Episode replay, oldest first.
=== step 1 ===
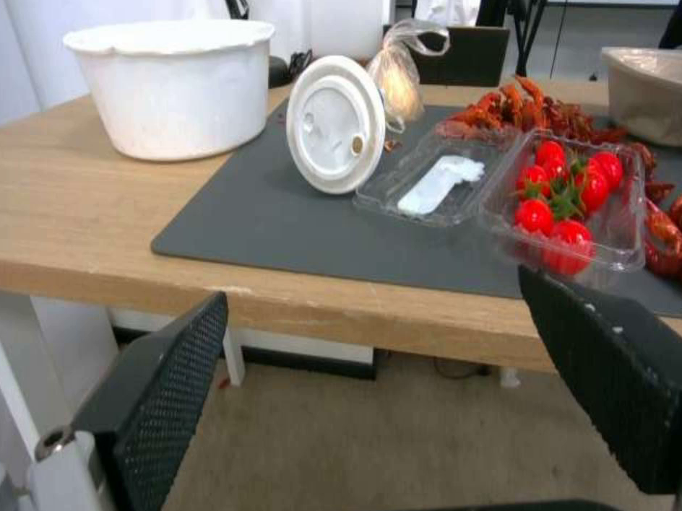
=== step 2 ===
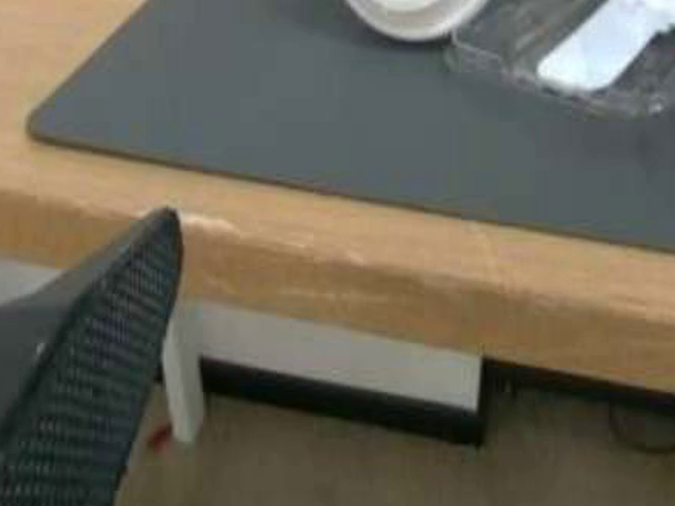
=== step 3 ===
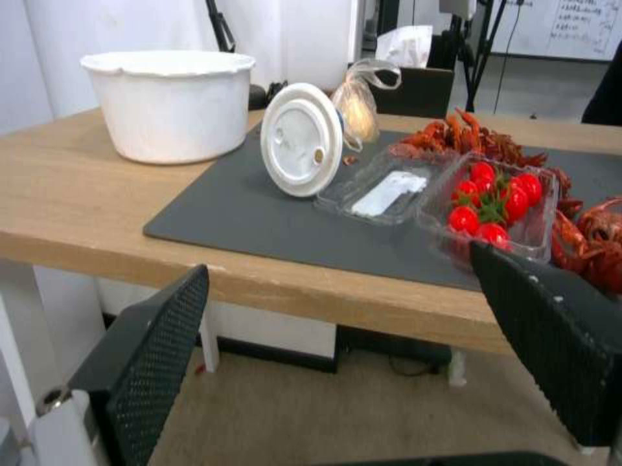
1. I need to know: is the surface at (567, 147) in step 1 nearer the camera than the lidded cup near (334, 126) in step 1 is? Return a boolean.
False
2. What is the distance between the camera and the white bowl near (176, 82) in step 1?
34.8 centimeters
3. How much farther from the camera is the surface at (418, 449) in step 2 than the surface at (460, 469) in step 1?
22.9 centimeters
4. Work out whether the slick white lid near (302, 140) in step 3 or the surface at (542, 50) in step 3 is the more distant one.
The surface at (542, 50) in step 3
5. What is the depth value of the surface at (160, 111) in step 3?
38.2 centimeters
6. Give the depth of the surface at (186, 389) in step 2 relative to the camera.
122.2 centimeters
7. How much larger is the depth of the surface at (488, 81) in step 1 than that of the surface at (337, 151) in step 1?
37.0 centimeters
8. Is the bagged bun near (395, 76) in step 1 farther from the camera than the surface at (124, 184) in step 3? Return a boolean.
True
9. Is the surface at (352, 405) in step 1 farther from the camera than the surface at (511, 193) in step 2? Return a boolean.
True
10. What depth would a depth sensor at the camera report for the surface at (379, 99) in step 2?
30.3 centimeters
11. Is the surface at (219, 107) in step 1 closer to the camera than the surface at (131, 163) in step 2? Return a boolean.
False
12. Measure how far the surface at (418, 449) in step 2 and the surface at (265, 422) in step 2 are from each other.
25.0 centimeters
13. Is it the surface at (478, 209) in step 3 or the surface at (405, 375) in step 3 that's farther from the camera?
The surface at (405, 375) in step 3
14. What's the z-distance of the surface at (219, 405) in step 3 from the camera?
107.9 centimeters
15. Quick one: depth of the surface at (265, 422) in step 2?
125.8 centimeters
